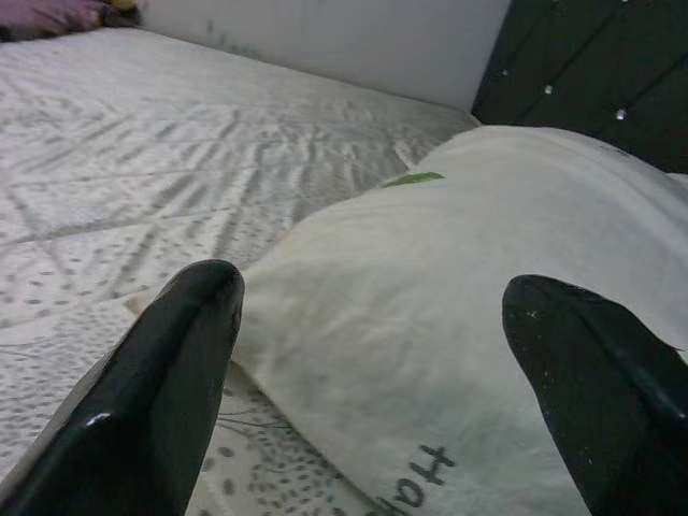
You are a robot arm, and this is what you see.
**Question:** What's the camera depth reading for pixel column 140, row 135?
**Answer:** 62.8 centimeters.

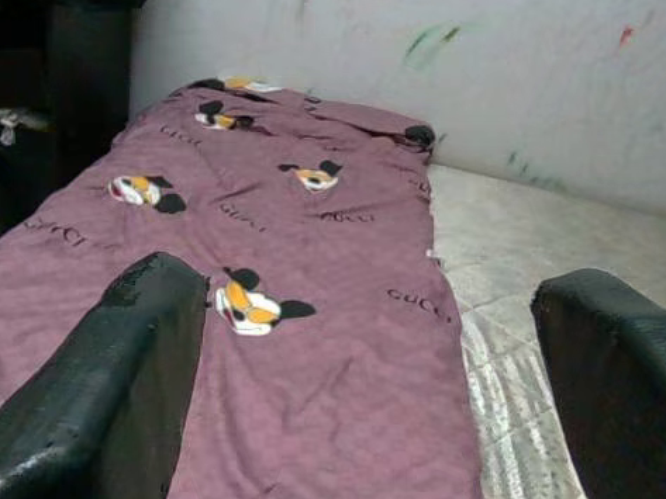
**Question:** What's the camera depth reading for pixel column 404, row 270?
**Answer:** 87.4 centimeters.

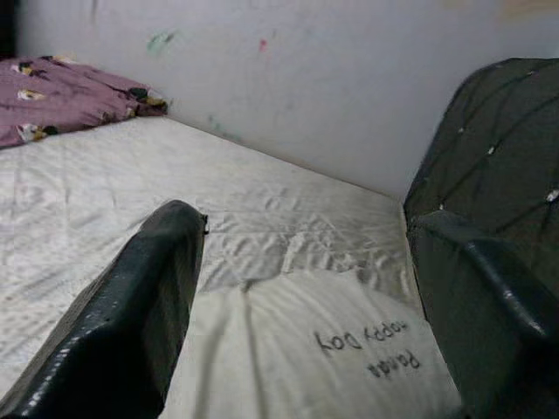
**Question:** What's the camera depth reading for pixel column 251, row 210?
**Answer:** 98.7 centimeters.

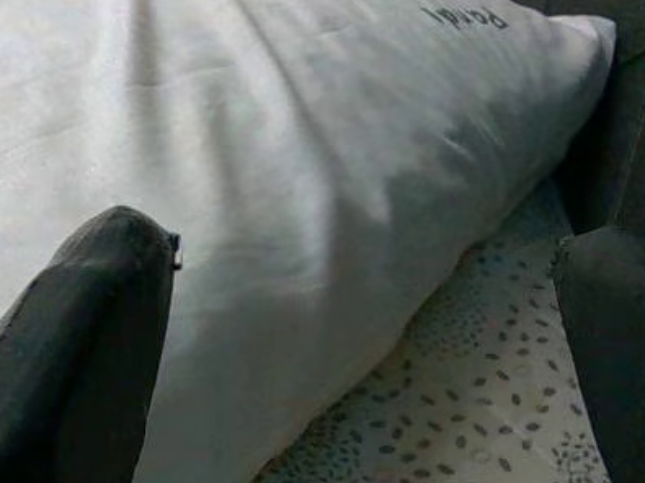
**Question:** What's the camera depth reading for pixel column 186, row 333?
**Answer:** 20.5 centimeters.

